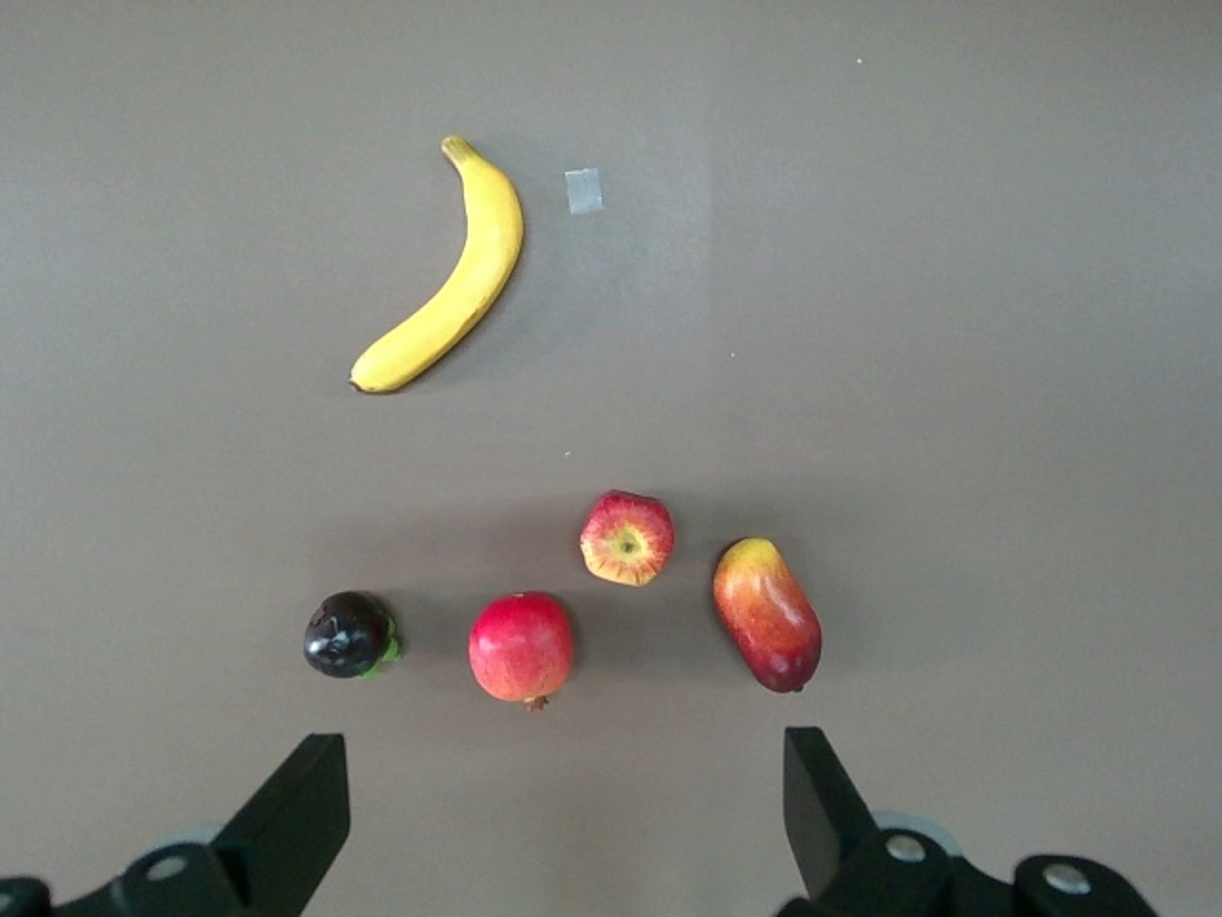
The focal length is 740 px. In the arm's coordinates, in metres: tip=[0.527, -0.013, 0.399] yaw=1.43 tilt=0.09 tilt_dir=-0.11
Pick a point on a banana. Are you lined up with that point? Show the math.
Banana: pixel (413, 344)
Spot straight below the gripper: (602, 456)
Gap right in the image ≈ -0.129 m
Gap up in the image ≈ 0.087 m
Image right, in the arm's axes = (cos(yaw), sin(yaw)) = (cos(1.43), sin(1.43)) = (0.140, 0.990)
Image up, in the arm's axes = (-sin(yaw), cos(yaw)) = (-0.990, 0.140)
Move = gap right × image right + gap up × image up = -0.129 × (0.140, 0.990) + 0.087 × (-0.990, 0.140) = (-0.104, -0.116) m
New position = tip + move = (0.527, -0.013) + (-0.104, -0.116) = (0.423, -0.129) m
Length of the move = √((-0.104)² + (-0.116)²) = 0.156 m
Lined up (within 0.02 m)? 0.156 ≥ 0.02, so no
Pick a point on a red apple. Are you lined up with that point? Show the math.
Red apple: pixel (631, 533)
Spot straight below the gripper: (602, 456)
Gap right in the image ≈ 0.020 m
Gap up in the image ≈ -0.046 m
Image right, in the arm's axes = (cos(yaw), sin(yaw)) = (cos(1.43), sin(1.43)) = (0.140, 0.990)
Image up, in the arm's axes = (-sin(yaw), cos(yaw)) = (-0.990, 0.140)
Move = gap right × image right + gap up × image up = 0.020 × (0.140, 0.990) + (-0.046) × (-0.990, 0.140) = (0.048, 0.013) m
New position = tip + move = (0.527, -0.013) + (0.048, 0.013) = (0.575, 0.000) m
Length of the move = √(0.048² + 0.013²) = 0.050 m
Lined up (within 0.02 m)? 0.050 ≥ 0.02, so no
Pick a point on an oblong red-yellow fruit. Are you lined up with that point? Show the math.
Oblong red-yellow fruit: pixel (770, 619)
Spot straight below the gripper: (602, 456)
Gap right in the image ≈ 0.118 m
Gap up in the image ≈ -0.113 m
Image right, in the arm's axes = (cos(yaw), sin(yaw)) = (cos(1.43), sin(1.43)) = (0.140, 0.990)
Image up, in the arm's axes = (-sin(yaw), cos(yaw)) = (-0.990, 0.140)
Move = gap right × image right + gap up × image up = 0.118 × (0.140, 0.990) + (-0.113) × (-0.990, 0.140) = (0.128, 0.101) m
New position = tip + move = (0.527, -0.013) + (0.128, 0.101) = (0.655, 0.088) m
Length of the move = √(0.128² + 0.101²) = 0.163 m
Lined up (within 0.02 m)? 0.163 ≥ 0.02, so no
